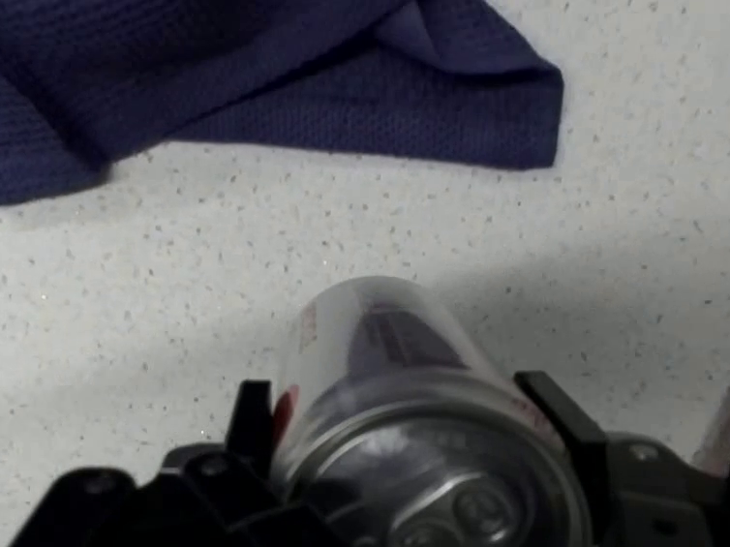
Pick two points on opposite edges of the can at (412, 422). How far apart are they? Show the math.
True size: about 5.1 cm
Endpoints: (275, 422), (549, 422)
Size in the image = 549 - 275 = 274 px
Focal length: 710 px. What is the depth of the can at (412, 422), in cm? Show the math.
Distance from the camera = focal length * true size / size in the image = 710 * 5.1 / 274 = 13.2 cm
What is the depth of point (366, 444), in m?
0.127
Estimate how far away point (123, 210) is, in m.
0.290
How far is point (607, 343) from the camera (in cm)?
31.6
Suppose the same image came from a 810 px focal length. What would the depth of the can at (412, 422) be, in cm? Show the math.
Distance from the camera = focal length * true size / size in the image = 810 * 5.1 / 274 = 15.1 cm
